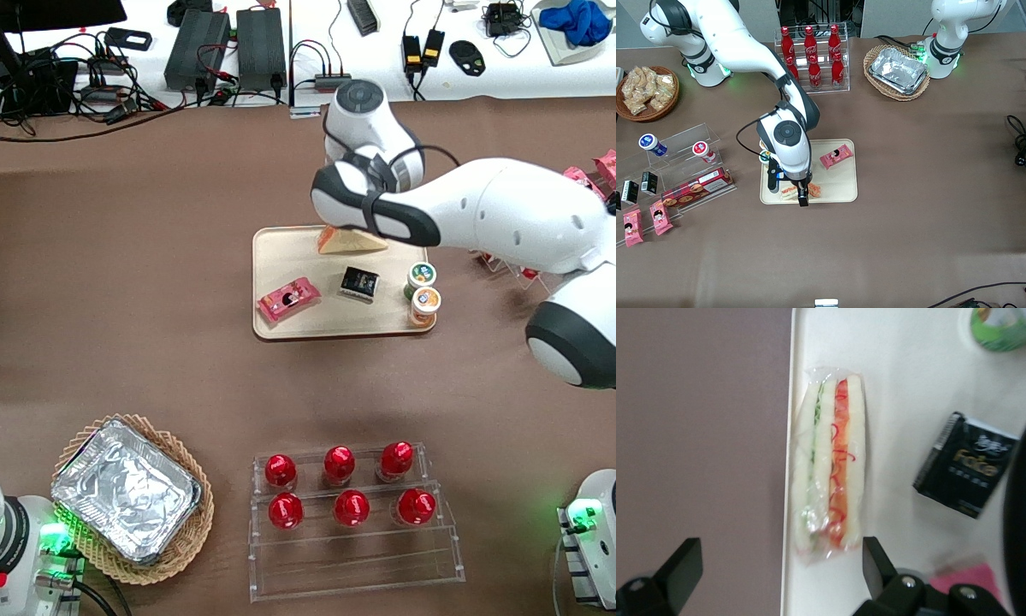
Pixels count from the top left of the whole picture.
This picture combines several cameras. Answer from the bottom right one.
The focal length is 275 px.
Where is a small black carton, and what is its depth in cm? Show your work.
Location: (966, 465)
Endpoints: (945, 506), (983, 425)
Apparent size = sqrt((983 - 945)^2 + (506 - 425)^2) = 89 px
Physical size: about 6.8 cm
Distance = focal length * physical size / apparent size = 275 * 6.8 / 89 = 21.0 cm
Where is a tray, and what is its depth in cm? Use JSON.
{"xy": [906, 360], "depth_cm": 23.2}
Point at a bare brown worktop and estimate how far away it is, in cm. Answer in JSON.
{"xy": [678, 416], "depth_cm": 27.8}
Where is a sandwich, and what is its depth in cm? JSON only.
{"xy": [828, 461], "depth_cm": 23.5}
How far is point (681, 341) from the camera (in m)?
0.27
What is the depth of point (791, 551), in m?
0.28
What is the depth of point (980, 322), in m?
0.20
